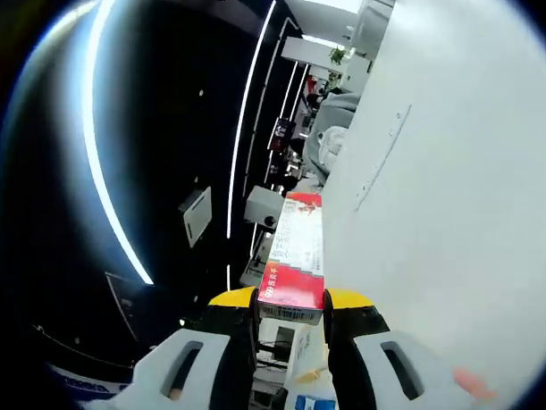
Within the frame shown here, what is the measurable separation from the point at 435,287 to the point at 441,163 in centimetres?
15.2

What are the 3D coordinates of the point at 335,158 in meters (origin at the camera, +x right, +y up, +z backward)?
(0.343, 0.259, -0.988)

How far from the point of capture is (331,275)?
46.0 centimetres

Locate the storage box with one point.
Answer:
[311,404]

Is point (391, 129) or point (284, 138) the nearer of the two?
point (391, 129)

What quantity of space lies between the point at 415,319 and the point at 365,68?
10.503 feet

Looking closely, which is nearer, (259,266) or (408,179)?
(408,179)

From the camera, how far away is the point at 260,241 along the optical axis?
5370 mm

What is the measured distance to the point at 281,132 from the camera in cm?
321.7

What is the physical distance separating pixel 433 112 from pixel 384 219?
0.671ft

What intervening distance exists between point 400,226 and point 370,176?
0.703 ft

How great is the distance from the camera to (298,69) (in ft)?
14.310

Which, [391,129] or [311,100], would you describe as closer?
[391,129]

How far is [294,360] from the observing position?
392 mm

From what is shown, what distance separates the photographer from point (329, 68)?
13.043 ft

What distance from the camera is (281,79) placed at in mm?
4549

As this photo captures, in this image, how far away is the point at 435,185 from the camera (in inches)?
6.69

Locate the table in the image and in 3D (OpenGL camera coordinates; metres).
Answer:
(449, 185), at (0.197, 0.023, -0.142)

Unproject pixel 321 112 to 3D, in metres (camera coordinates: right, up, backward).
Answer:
(0.304, 0.604, -1.105)
